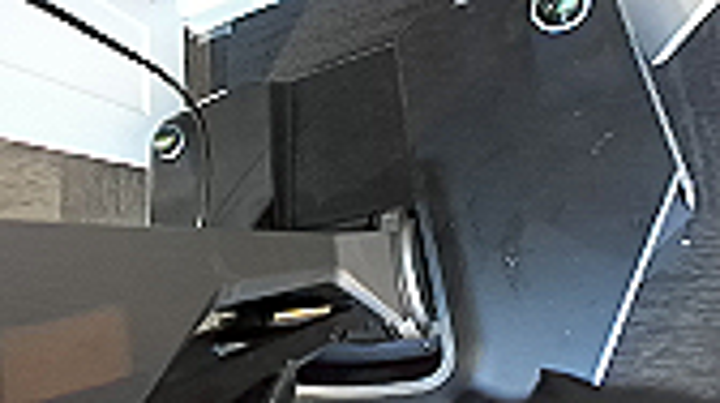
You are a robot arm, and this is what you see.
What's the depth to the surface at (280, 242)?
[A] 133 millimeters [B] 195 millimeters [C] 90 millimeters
B
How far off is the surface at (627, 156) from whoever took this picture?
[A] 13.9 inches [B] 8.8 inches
A
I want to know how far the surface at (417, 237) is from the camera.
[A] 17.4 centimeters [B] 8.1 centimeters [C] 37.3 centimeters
C
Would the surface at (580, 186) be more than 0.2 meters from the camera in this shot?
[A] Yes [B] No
A
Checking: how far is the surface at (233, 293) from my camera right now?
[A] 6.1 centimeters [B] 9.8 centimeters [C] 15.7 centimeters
C
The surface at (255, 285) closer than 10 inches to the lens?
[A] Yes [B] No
A
